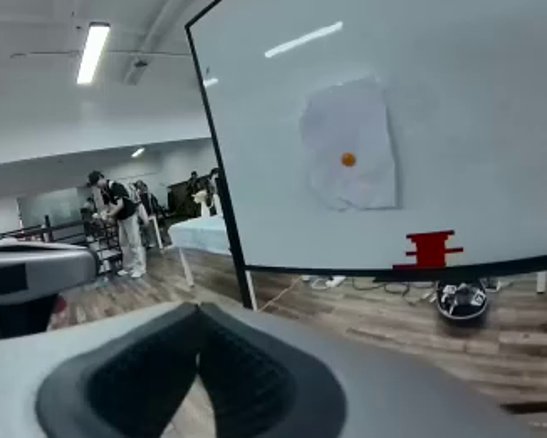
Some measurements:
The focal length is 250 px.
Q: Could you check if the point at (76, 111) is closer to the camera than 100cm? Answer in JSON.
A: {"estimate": false}
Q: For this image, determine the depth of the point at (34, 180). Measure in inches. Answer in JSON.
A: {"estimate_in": 136.4}
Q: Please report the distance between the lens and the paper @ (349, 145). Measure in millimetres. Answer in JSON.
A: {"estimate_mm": 600}
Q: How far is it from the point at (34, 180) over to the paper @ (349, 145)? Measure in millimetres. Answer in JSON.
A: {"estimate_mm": 5567}
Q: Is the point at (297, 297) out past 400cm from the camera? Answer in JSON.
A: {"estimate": false}
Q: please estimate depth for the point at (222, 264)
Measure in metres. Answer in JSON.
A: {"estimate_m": 3.663}
